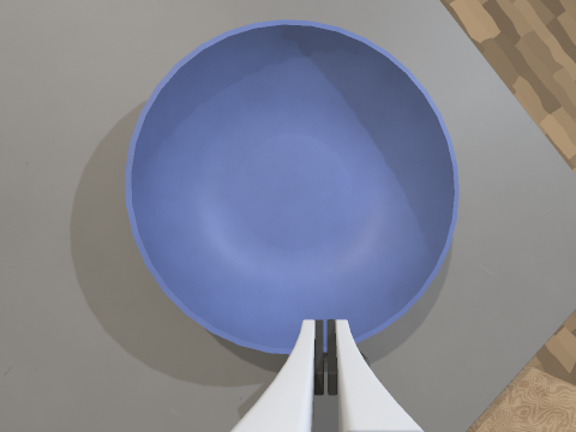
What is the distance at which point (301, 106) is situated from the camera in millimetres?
278

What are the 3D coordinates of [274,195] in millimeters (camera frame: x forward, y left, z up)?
(276, 9, 14)

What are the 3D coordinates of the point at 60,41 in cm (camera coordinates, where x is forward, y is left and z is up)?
(27.0, 13.7, 10.6)

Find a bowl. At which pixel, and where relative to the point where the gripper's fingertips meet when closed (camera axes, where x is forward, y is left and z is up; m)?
[291,184], offset (0.149, 0.009, 0.055)

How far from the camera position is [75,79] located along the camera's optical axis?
0.885 feet

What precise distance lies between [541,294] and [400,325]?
0.370 feet

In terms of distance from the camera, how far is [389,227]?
0.275 metres

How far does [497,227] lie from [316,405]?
0.588ft

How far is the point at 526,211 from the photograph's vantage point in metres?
0.301

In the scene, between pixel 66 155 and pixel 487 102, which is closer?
pixel 66 155

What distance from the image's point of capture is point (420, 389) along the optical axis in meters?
0.285

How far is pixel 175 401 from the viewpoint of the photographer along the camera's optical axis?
0.267 meters

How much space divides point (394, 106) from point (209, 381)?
209mm

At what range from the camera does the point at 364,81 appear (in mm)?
265

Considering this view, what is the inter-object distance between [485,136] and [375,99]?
0.314ft

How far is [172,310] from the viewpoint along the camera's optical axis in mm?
269

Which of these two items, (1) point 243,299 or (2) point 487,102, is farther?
(2) point 487,102
